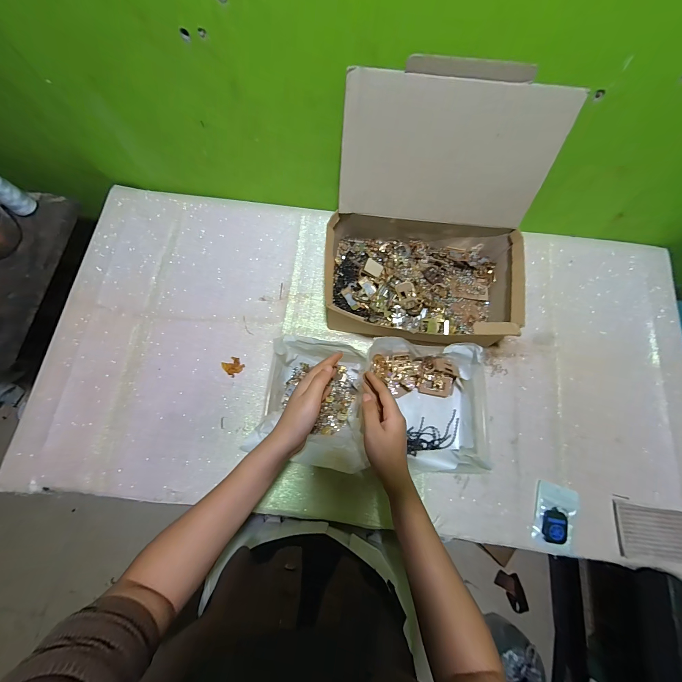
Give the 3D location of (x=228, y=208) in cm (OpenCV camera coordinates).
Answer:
(-24.4, -28.6, 64.2)

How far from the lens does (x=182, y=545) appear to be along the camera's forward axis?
30.4cm

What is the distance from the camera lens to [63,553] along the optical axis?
42.92 inches

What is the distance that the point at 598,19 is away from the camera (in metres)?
0.332

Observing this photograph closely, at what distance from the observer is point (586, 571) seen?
86.4 cm

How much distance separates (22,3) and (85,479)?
26.38 inches

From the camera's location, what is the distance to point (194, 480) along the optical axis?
502 millimetres

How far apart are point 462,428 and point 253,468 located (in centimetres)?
36.7

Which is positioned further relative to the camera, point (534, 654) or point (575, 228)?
point (534, 654)

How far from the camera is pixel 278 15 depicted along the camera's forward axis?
349 mm

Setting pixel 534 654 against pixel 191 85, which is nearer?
pixel 191 85

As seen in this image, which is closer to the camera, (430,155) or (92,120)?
(430,155)

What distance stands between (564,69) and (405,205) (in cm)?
24.3

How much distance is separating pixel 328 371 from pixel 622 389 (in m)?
0.571

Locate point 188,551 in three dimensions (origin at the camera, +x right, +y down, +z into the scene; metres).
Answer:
(-0.157, 0.215, 0.304)

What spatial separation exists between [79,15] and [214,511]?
62.6 cm

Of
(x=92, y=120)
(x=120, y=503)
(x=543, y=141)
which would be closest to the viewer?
(x=543, y=141)

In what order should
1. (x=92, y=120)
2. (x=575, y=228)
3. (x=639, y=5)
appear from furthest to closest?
(x=575, y=228) → (x=92, y=120) → (x=639, y=5)

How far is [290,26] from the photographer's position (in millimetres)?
357

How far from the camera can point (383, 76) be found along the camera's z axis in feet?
1.277

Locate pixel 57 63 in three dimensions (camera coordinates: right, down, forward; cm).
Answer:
(-41.0, -40.1, 42.9)

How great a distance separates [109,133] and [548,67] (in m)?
0.696

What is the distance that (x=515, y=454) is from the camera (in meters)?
0.526
